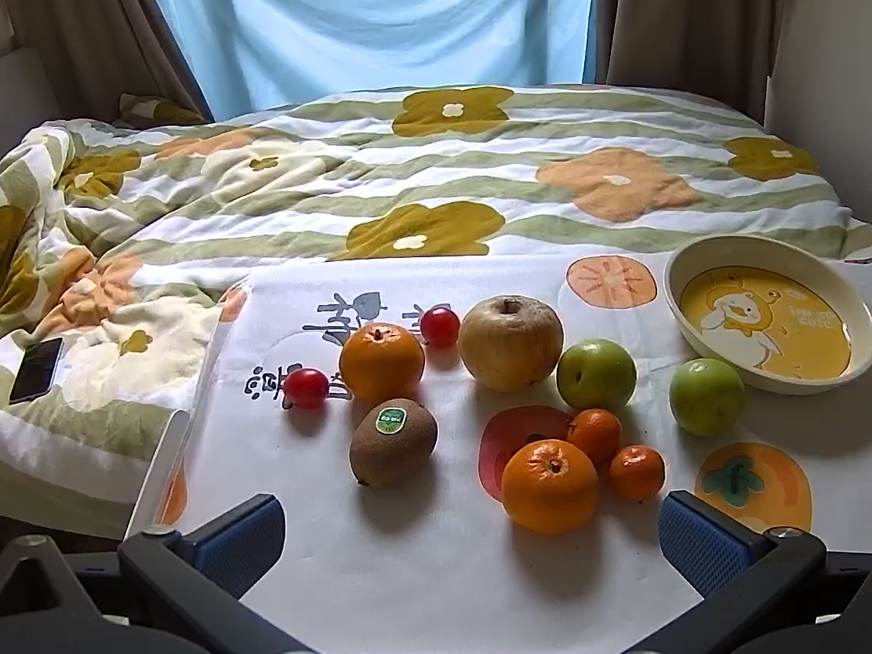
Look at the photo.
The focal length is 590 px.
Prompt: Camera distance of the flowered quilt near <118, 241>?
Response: 0.975 m.

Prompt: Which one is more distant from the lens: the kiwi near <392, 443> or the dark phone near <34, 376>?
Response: The dark phone.

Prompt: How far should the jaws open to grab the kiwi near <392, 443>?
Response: 0.059 m.

